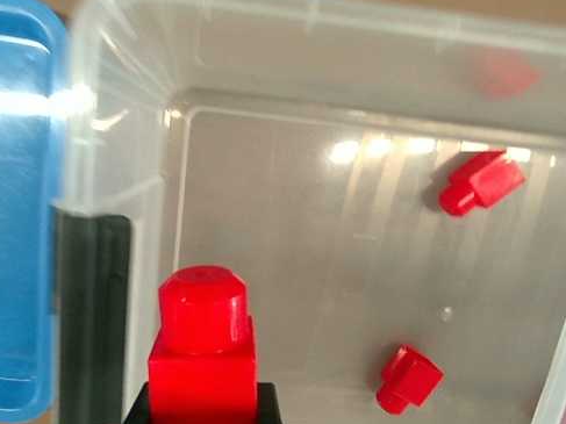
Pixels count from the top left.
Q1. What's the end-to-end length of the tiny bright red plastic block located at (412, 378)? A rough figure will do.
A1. 6 cm

